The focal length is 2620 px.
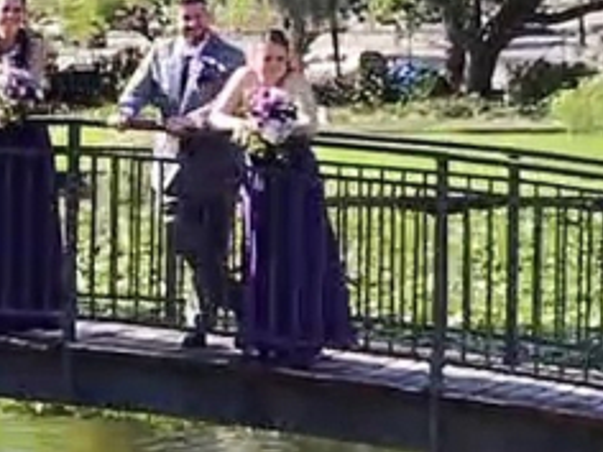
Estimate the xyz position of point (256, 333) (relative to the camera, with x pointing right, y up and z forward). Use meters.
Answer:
(-0.22, -0.52, 12.72)

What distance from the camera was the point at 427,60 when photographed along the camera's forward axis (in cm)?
6982

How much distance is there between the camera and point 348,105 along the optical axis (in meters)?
55.7

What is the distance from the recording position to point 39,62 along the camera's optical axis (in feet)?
43.2

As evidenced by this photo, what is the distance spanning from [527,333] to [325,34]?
55.3 meters

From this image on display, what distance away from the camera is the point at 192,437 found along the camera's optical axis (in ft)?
59.9

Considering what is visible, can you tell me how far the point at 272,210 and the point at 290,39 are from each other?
0.93 metres

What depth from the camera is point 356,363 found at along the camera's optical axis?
13001 millimetres

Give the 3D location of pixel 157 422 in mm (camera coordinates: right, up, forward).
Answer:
(-1042, -1422, 18927)

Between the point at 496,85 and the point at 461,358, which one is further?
the point at 496,85

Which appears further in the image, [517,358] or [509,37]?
[509,37]

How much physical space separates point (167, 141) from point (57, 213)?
0.72 metres

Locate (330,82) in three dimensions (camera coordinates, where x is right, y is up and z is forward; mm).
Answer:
(676, 3305, 60705)

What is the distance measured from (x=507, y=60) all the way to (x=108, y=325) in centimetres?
5383

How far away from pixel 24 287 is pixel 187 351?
972 millimetres

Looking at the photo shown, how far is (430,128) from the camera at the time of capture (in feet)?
152

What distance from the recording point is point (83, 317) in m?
13.6

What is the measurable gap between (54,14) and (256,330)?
47.7 metres

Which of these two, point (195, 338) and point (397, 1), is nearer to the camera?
point (195, 338)

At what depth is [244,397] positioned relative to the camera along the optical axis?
12.8 metres

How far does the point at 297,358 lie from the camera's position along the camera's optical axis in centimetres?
1273

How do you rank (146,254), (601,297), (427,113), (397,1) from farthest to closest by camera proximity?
(397,1) > (427,113) > (146,254) > (601,297)

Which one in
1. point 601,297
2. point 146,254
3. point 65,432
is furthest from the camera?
point 65,432
